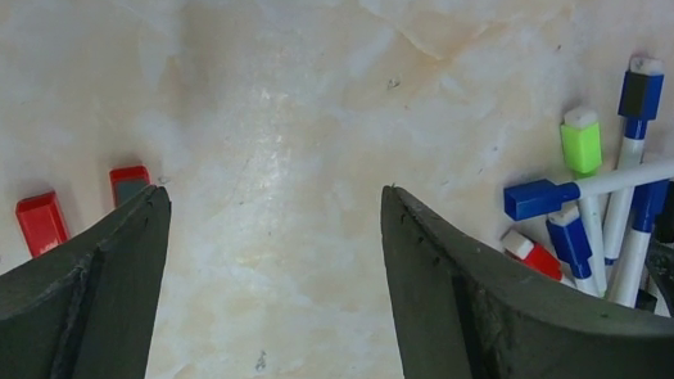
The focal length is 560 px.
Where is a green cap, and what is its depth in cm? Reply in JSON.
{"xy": [579, 130], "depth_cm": 25.7}
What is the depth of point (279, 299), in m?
0.24
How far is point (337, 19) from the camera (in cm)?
21.4
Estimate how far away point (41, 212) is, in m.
0.19
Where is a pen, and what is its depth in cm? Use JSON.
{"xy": [643, 77], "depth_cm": 26.4}
